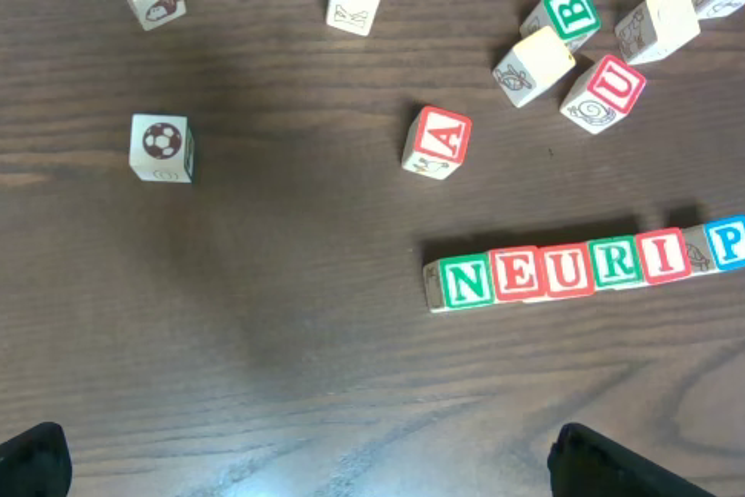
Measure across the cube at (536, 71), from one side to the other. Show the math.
Physical span: about 3.1 cm
Edges: (517, 45), (548, 87)
Apparent span = sqrt((548 - 517)^2 + (87 - 45)^2) = 52 px
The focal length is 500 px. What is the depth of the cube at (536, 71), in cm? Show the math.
Distance = focal length * physical span / apparent span = 500 * 3.1 / 52 = 29.8 cm
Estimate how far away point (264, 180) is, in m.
0.307
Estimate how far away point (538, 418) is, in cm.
30.3
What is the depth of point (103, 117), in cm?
30.4
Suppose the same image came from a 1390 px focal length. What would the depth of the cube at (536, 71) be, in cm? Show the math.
Distance = focal length * physical span / apparent span = 1390 * 3.1 / 52 = 82.9 cm
